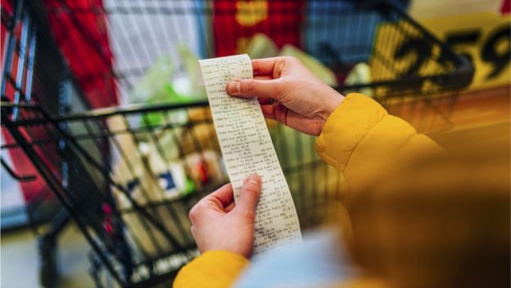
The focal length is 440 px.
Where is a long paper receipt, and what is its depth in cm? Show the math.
Location: (250, 153)
Endpoints: (217, 59), (284, 244)
Size in the image = √((284 − 217)² + (244 − 59)²) = 197 px
Real size ≈ 29.0 cm
Depth = focal length × real size / size in the image = 440 × 29.0 / 197 = 64.8 cm
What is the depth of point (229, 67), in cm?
67.9
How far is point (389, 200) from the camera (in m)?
0.430
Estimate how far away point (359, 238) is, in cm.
44.7
